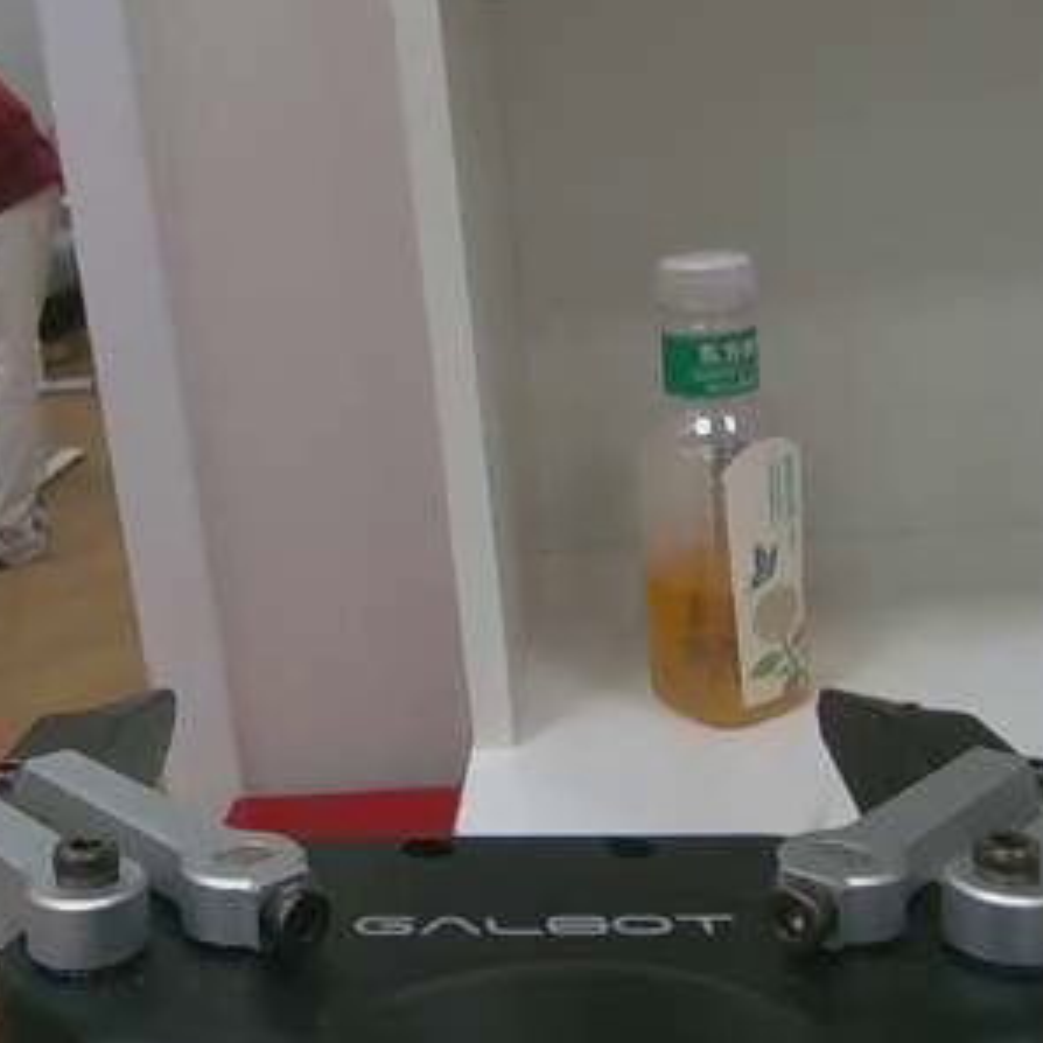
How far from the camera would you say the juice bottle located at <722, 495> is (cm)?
57.1

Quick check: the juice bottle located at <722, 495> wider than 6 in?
No

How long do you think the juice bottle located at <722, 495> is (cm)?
20.4

